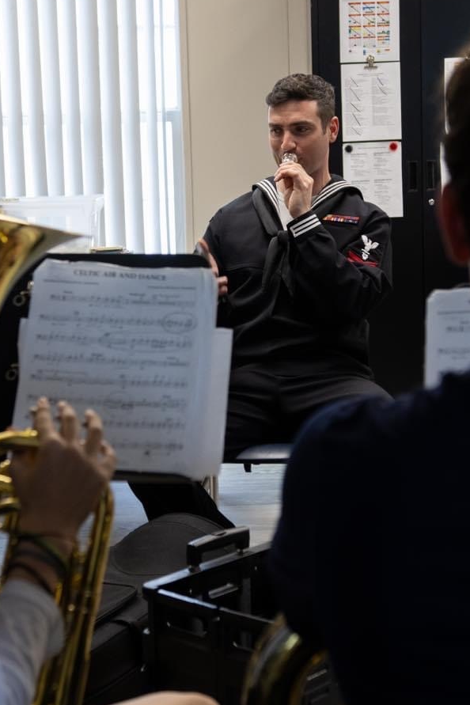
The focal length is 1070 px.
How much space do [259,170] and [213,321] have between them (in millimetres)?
3589

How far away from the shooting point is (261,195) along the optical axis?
11.2ft

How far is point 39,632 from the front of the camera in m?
0.99

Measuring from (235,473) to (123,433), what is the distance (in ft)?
9.98

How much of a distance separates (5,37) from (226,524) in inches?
114

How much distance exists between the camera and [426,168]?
460 centimetres

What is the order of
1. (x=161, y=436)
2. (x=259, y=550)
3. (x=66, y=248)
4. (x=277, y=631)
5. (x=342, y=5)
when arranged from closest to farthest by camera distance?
(x=277, y=631) → (x=161, y=436) → (x=259, y=550) → (x=66, y=248) → (x=342, y=5)

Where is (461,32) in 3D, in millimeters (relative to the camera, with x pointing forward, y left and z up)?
(4503, -951, 1342)

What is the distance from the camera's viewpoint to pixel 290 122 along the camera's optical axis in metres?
3.34

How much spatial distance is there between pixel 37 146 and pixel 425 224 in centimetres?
183

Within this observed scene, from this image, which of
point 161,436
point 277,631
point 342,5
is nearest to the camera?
point 277,631

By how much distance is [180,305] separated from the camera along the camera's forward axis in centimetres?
146

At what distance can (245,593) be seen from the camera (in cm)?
200

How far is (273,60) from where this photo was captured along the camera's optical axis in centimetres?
487

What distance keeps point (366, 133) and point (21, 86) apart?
1.64 metres

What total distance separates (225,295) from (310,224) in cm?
33

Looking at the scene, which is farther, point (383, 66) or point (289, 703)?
point (383, 66)

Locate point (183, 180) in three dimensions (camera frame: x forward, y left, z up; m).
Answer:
(5.00, 0.24, 0.80)

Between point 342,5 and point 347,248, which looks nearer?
point 347,248

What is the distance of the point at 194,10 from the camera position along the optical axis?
4.86 metres

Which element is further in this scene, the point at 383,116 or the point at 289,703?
the point at 383,116

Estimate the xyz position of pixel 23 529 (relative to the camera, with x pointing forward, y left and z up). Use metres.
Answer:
(1.06, 0.21, -0.18)

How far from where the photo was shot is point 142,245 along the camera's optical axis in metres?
5.08
